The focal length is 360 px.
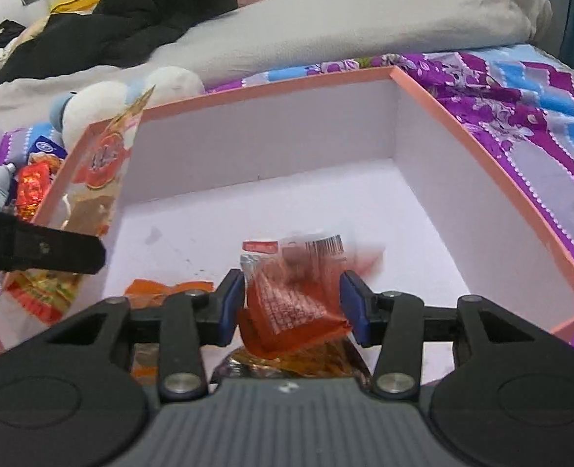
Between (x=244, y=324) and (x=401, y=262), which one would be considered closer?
(x=244, y=324)

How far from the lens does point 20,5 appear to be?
135.6cm

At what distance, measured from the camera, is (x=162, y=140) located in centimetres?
36.6

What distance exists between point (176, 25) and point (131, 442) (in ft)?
2.946

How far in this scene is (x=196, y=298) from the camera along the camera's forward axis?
100 millimetres

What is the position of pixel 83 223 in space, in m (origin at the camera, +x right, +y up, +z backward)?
(-0.115, 0.003, -0.184)

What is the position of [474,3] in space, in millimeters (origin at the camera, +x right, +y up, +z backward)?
(437, 517, -634)

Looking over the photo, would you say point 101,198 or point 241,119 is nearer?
point 101,198

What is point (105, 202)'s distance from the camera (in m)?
0.182

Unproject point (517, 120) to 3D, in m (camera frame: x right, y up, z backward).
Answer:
(0.325, 0.149, -0.419)

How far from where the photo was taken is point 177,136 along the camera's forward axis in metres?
0.365

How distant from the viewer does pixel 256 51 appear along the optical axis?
0.557 meters

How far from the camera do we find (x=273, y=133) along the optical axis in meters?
0.378

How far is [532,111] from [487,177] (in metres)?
0.303

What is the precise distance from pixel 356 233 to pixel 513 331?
278mm

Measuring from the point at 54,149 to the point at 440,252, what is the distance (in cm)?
54.7

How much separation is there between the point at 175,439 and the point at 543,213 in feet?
1.296

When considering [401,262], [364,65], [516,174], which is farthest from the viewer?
[364,65]

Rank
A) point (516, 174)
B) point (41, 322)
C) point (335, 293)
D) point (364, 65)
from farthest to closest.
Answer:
point (364, 65) > point (516, 174) > point (41, 322) > point (335, 293)

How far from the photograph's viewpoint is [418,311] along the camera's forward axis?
0.288 feet

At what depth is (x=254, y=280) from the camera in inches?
5.23

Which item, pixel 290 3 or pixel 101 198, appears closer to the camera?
pixel 101 198

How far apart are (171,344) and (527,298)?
21.3 cm
